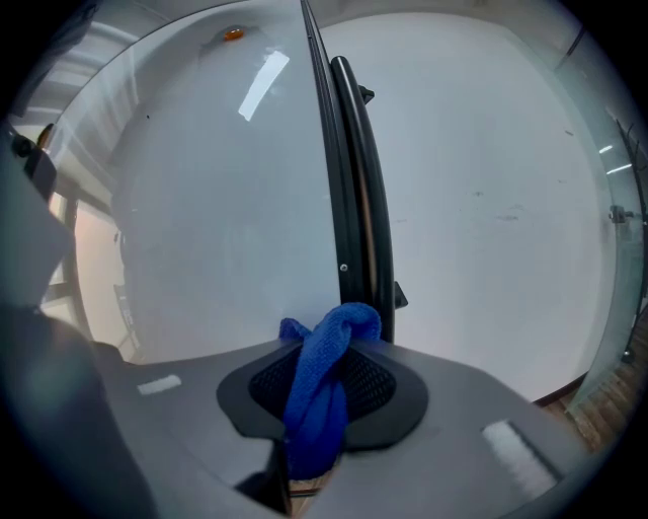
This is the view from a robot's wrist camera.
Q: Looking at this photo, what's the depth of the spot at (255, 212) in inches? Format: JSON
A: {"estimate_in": 4.2}
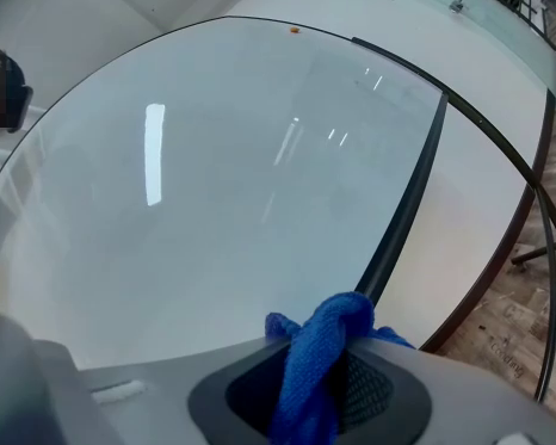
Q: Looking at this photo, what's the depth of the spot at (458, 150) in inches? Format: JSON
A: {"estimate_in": 22.8}
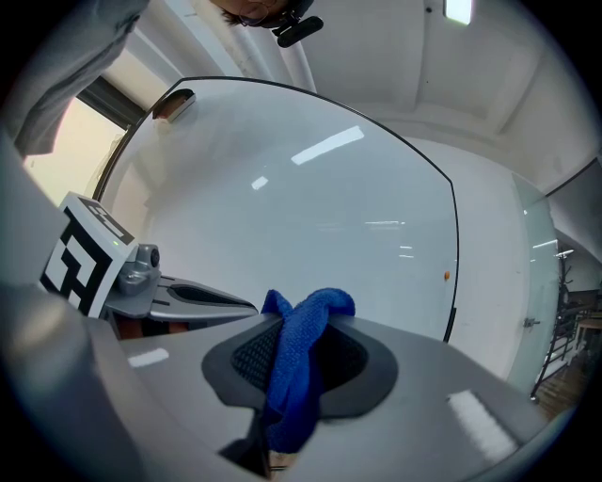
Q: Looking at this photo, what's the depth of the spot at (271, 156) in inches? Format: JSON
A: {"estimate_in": 11.7}
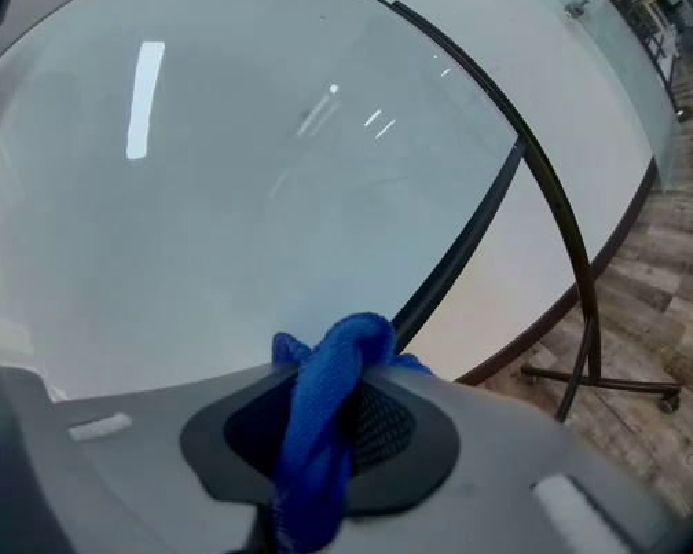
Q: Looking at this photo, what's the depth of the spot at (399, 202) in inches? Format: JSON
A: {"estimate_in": 5.9}
